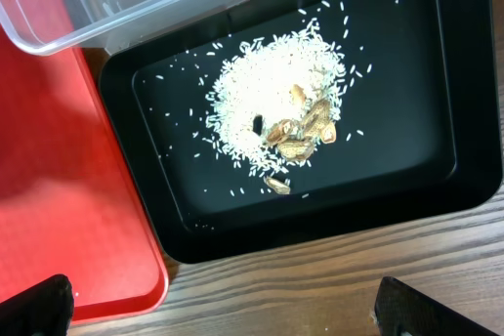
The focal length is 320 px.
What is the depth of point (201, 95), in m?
0.27
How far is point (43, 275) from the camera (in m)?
0.36
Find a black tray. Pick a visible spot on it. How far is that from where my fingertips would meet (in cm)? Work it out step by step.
Where the fingertips would meet: pixel (222, 291), depth ≈ 9.5 cm
Black tray: pixel (414, 171), depth ≈ 26.6 cm
Ahead = object depth − fingertip depth = 26.6 − 9.5 = 17.1 cm
Right of the fingertips ≈ 16.2 cm
Down from the fingertips ≈ -3.8 cm
Straight-line distance = √(ahead² + right² + down²) = √(17.1² + 16.2² + (-3.8)²) = 23.9 cm
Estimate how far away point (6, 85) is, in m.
0.30
